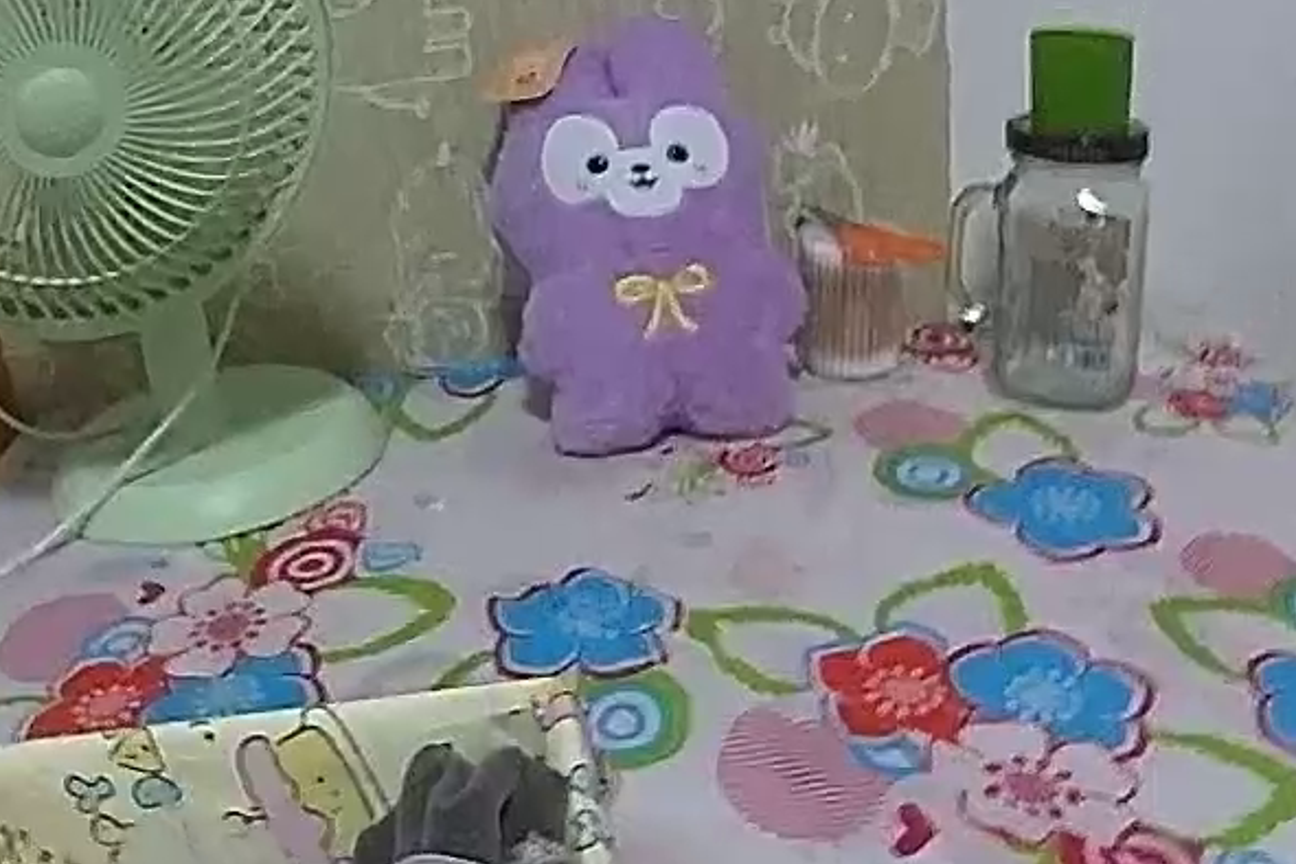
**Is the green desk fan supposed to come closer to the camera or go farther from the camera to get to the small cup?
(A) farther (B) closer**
(A)

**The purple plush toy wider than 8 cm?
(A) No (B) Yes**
(B)

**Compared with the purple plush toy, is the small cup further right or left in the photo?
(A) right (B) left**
(A)

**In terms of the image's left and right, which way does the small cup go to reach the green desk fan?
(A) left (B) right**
(A)

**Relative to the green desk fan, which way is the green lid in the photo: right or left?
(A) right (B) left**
(A)

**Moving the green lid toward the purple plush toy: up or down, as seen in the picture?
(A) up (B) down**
(B)

